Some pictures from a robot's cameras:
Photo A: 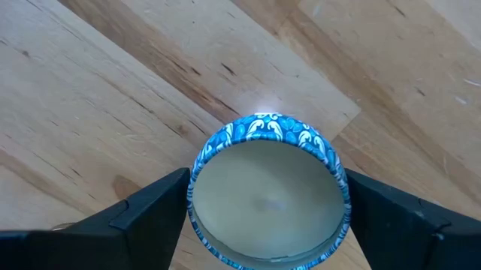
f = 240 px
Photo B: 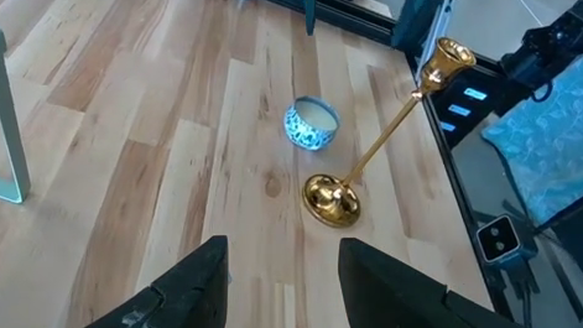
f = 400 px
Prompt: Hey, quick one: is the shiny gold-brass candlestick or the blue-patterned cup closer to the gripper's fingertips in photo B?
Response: the shiny gold-brass candlestick

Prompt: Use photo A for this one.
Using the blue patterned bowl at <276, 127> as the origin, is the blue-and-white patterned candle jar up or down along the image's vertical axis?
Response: down

